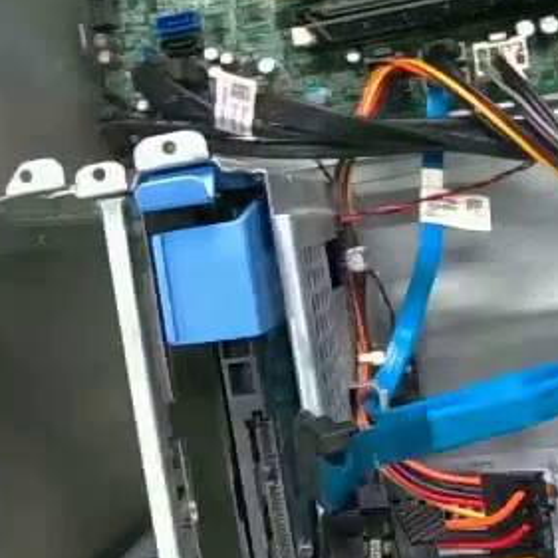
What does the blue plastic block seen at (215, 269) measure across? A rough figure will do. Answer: About 28 mm across.
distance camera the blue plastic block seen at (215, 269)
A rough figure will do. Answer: Estimated at 179 mm.
